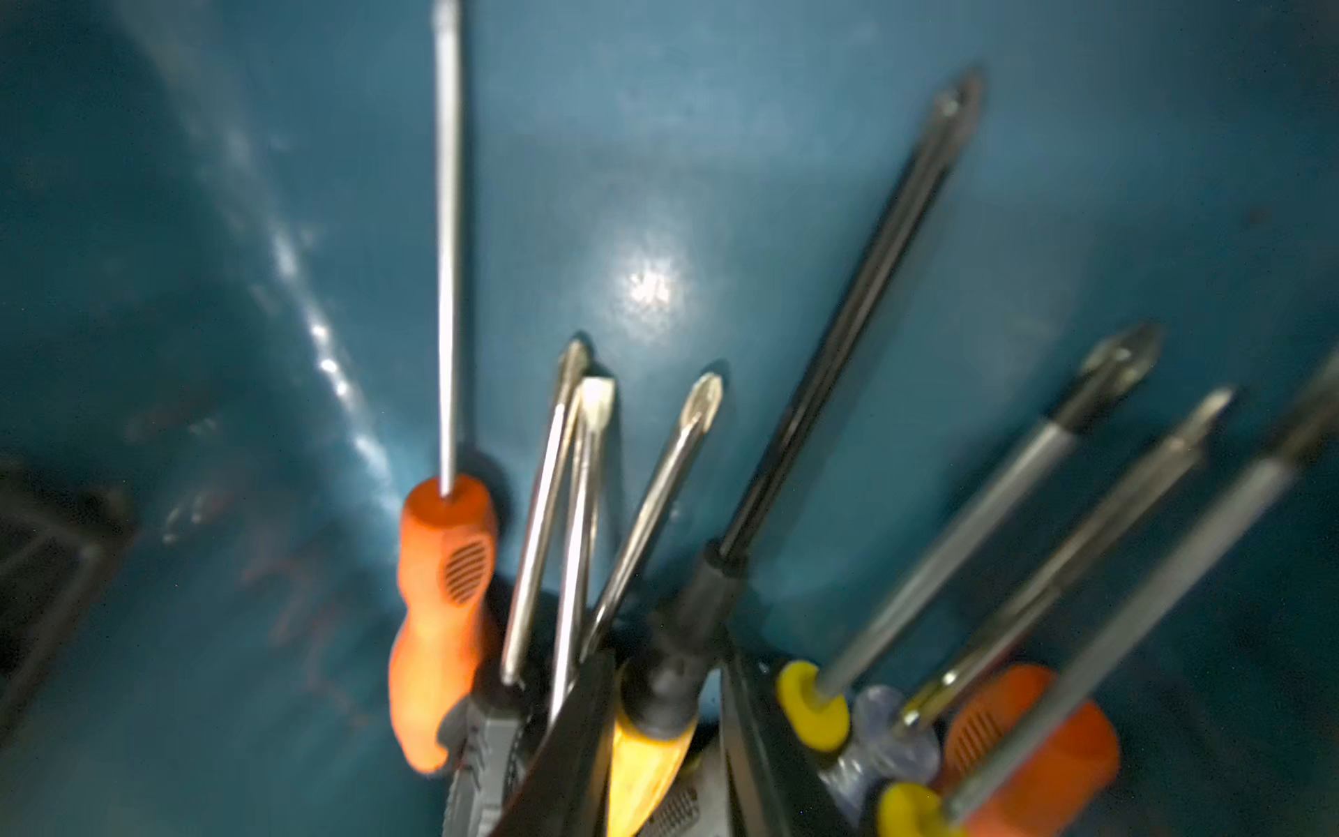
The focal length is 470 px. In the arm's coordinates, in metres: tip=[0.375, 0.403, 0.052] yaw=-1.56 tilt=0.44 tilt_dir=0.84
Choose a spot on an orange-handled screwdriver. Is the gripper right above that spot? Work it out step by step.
Orange-handled screwdriver: pixel (443, 617)
Where the gripper would land: (665, 678)
Gap right in the picture ≈ -0.046 m
Gap up in the picture ≈ 0.009 m
Picture right, in the arm's axes = (cos(yaw), sin(yaw)) = (cos(-1.56), sin(-1.56)) = (0.011, -1.000)
Picture up, in the arm's axes = (-sin(yaw), cos(yaw)) = (1.000, 0.011)
Move = gap right * picture right + gap up * picture up = -0.046 * (0.011, -1.000) + 0.009 * (1.000, 0.011) = (0.008, 0.046) m
Target = tip + move = (0.375, 0.403) + (0.008, 0.046) = (0.383, 0.449) m
Length of the move = sqrt(0.008^2 + 0.046^2) = 0.047 m
Lined up (within 0.02 m)? 0.047 >= 0.02, so no
